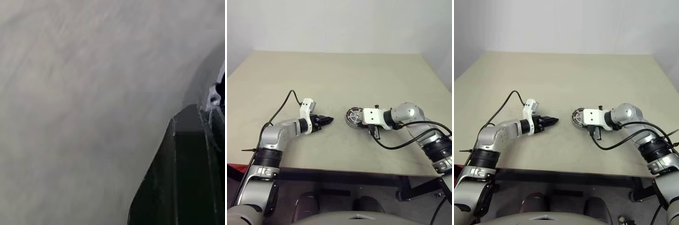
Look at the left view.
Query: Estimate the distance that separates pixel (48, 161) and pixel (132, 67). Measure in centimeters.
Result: Just about 3.8 cm.
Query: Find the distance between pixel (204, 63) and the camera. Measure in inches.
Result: Pixel (204, 63) sits about 5.1 in away.
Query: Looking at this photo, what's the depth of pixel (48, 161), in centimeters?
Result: 11.3 cm or so.
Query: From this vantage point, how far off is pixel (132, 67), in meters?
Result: 0.123 m, roughly.
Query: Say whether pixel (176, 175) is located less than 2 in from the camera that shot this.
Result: No.
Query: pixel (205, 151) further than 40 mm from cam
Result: Yes.
